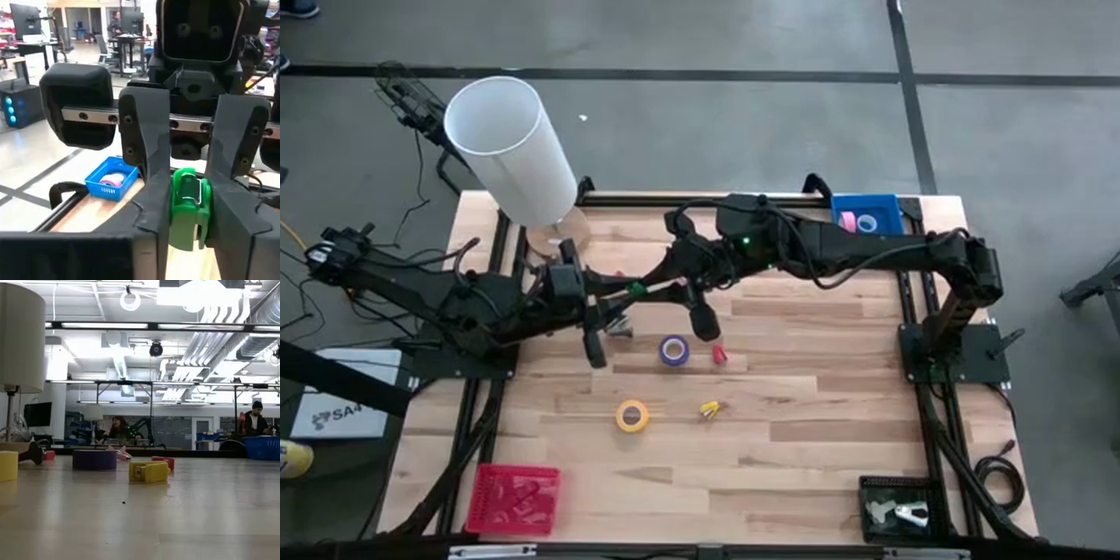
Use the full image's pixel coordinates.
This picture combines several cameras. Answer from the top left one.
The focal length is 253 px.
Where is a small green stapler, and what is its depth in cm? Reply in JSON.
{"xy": [187, 204], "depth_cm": 9.0}
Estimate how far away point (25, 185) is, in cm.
229.8
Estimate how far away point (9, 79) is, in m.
3.74
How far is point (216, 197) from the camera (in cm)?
8.3
